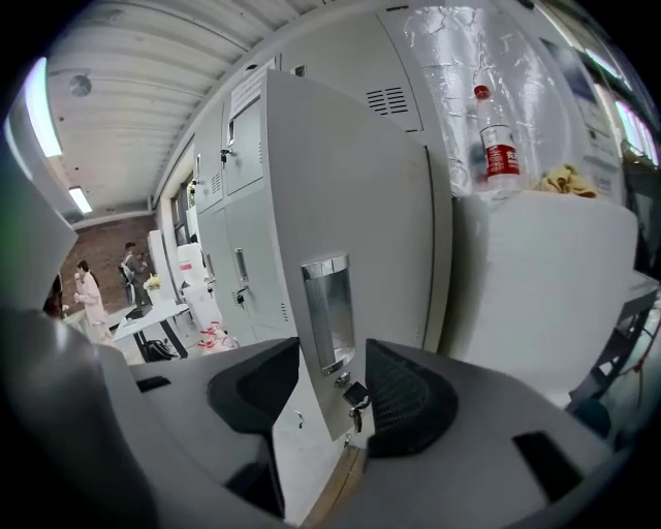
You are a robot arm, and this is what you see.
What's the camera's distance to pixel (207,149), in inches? Roughly 17.8 in from the viewpoint.
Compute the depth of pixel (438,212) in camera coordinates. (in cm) It's about 22.3 cm away.
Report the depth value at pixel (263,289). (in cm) 45.0 cm or so.
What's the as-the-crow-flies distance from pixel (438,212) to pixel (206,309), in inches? Estimated: 87.1 in.
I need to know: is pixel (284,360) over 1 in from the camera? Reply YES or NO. YES
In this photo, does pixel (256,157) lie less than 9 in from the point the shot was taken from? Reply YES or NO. NO
